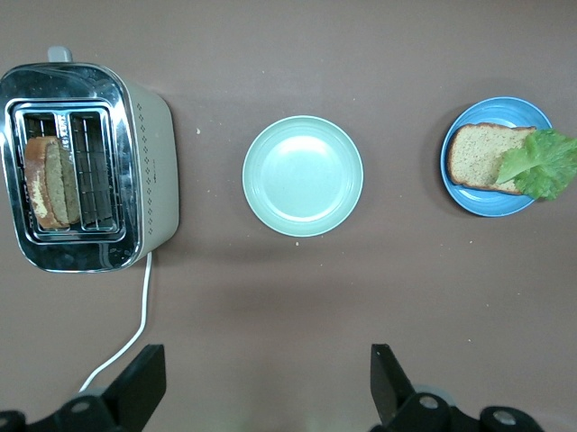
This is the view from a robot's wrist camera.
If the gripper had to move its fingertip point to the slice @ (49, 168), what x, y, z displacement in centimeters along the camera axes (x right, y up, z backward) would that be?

[-25.2, 11.8, -21.0]

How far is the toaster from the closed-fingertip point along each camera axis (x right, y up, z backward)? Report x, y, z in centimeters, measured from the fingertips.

[-19.5, 17.1, -23.4]

